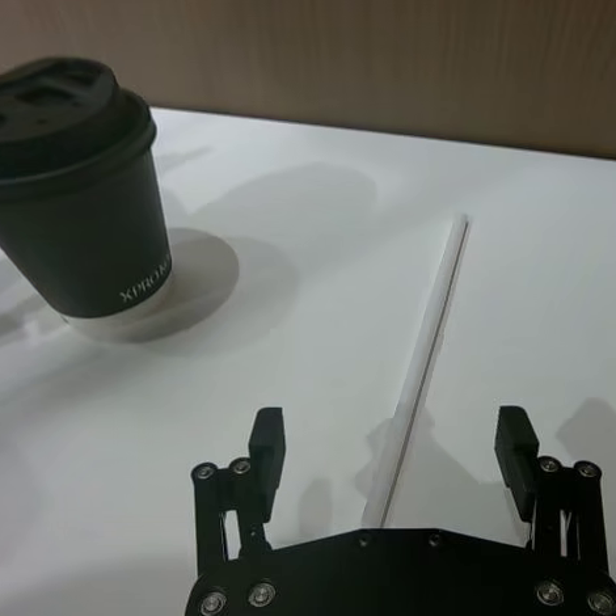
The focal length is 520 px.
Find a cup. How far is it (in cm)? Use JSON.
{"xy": [45, 143], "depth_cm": 18.9}
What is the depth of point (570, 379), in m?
0.244
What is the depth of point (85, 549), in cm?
19.0
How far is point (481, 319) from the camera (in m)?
0.270
